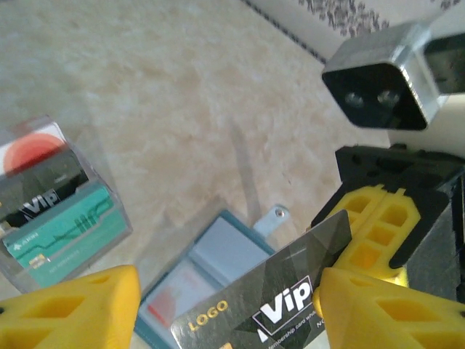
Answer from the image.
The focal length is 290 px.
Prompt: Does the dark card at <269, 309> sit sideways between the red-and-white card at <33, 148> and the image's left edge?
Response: no

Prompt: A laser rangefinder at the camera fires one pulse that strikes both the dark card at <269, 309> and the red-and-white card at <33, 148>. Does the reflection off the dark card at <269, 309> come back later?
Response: no

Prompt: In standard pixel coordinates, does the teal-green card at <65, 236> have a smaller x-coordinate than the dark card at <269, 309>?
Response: yes

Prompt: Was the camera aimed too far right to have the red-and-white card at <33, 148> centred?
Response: yes

